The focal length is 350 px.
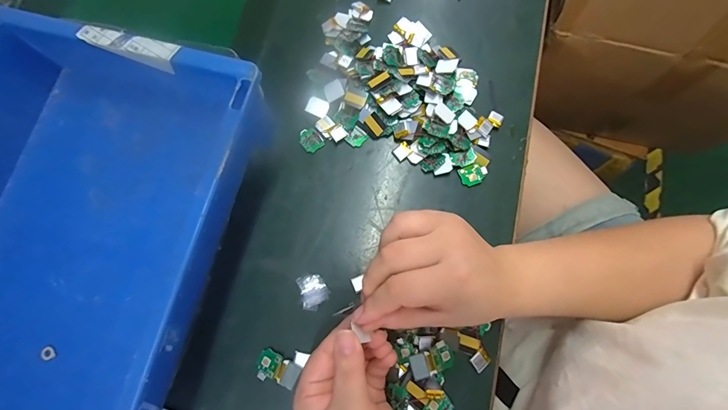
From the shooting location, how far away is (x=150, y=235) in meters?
0.271

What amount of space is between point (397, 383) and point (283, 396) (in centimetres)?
10.0

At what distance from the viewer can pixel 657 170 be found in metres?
1.142

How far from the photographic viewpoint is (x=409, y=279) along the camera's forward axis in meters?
0.227

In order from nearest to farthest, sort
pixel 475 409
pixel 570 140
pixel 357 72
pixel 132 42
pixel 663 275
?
pixel 132 42, pixel 663 275, pixel 475 409, pixel 357 72, pixel 570 140

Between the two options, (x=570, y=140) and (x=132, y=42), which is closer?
(x=132, y=42)

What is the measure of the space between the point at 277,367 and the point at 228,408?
0.054 meters

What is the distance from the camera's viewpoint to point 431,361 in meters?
0.304

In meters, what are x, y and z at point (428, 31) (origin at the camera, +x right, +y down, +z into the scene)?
(0.069, -0.187, 0.383)

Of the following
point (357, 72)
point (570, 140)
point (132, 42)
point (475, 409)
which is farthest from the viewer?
point (570, 140)

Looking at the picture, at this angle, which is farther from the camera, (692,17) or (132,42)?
(692,17)

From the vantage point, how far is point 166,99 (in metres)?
0.293

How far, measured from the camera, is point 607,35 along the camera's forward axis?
1.378 ft

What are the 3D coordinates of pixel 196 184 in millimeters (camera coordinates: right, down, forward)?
(-131, -16, 276)

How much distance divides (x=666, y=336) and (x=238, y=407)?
0.326 meters

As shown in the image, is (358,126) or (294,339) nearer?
(294,339)

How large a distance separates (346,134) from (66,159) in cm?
24.0

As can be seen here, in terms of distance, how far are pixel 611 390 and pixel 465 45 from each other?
0.336m

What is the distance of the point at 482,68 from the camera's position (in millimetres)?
377

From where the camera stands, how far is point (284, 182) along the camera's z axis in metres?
0.354

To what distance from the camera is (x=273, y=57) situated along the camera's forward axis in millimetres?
385

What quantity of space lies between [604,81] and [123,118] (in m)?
0.584

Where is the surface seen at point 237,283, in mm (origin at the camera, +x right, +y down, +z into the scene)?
(-120, 74, 334)
